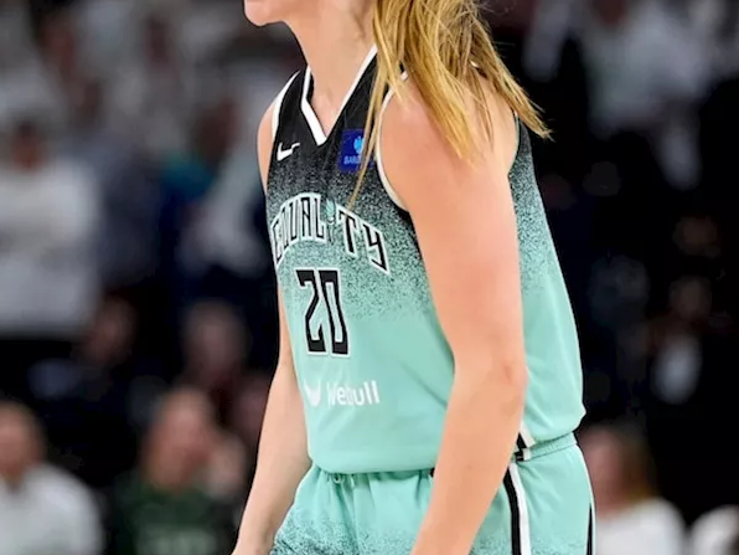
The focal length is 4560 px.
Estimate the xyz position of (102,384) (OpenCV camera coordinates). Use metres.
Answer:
(-1.33, 0.53, 22.70)

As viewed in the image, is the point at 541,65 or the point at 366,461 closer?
the point at 366,461

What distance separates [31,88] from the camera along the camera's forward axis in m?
26.3

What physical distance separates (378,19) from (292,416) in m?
1.00

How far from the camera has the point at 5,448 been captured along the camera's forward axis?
68.2 feet

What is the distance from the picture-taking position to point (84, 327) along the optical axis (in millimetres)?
24197

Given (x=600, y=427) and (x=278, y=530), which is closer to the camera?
(x=278, y=530)

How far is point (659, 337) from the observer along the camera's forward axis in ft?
74.8

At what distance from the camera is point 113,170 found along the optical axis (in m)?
24.8

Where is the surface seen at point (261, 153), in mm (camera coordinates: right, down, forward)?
(-201, -230, 8467)

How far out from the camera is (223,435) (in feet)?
69.3

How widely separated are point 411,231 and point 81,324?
55.3ft

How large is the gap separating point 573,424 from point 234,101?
56.2 feet

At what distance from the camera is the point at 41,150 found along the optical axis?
24.4m

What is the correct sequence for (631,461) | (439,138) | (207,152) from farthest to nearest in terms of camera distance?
(207,152)
(631,461)
(439,138)

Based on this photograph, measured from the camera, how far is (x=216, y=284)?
76.8 ft

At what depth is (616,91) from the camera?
25.5 meters

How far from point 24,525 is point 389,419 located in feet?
43.3

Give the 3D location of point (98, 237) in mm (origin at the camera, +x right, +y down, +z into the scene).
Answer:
(-1467, -215, 24695)

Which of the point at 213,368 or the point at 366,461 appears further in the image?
the point at 213,368

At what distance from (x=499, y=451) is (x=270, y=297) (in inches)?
632

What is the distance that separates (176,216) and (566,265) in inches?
101

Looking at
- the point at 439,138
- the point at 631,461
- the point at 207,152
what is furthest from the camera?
the point at 207,152
